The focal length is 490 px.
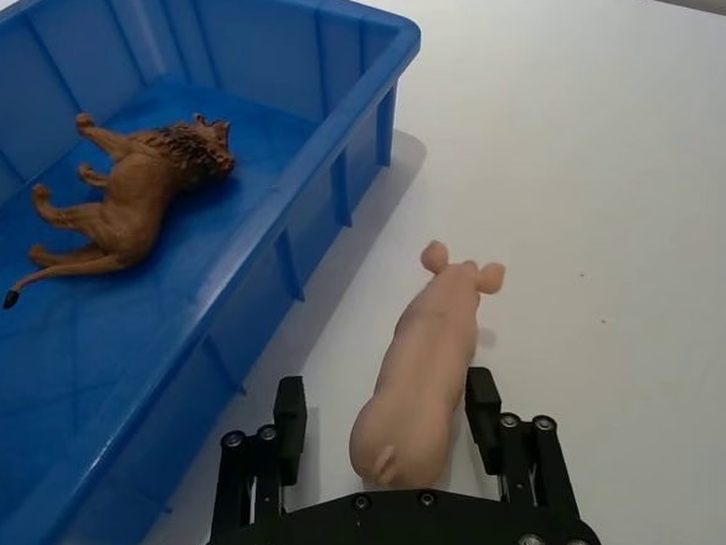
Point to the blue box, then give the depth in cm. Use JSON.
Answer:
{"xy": [336, 178], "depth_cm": 21.2}

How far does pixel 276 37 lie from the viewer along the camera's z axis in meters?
0.262

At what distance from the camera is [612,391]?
0.200 meters

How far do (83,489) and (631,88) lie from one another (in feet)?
1.167

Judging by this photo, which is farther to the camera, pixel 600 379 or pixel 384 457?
pixel 600 379

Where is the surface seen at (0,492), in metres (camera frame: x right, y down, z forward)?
(-0.131, 0.080, 0.179)

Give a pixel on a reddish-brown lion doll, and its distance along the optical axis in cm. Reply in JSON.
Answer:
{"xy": [130, 195], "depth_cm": 22.1}

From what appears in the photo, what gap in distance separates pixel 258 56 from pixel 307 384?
0.189 metres

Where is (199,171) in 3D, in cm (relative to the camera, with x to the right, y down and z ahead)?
(-8.1, -5.0, 24.3)

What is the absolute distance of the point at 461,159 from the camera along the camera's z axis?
0.916ft

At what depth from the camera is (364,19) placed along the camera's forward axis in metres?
0.230

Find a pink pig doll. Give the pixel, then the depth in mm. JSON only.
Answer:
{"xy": [426, 358], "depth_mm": 158}

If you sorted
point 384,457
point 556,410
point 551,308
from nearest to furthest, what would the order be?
1. point 384,457
2. point 556,410
3. point 551,308

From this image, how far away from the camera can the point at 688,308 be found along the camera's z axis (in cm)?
22.0

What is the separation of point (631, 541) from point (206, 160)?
23.9 centimetres

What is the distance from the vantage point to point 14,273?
231 millimetres

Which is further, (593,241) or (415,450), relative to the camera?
(593,241)

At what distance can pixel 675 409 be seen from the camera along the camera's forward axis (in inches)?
7.68

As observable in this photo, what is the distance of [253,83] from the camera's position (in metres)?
0.294
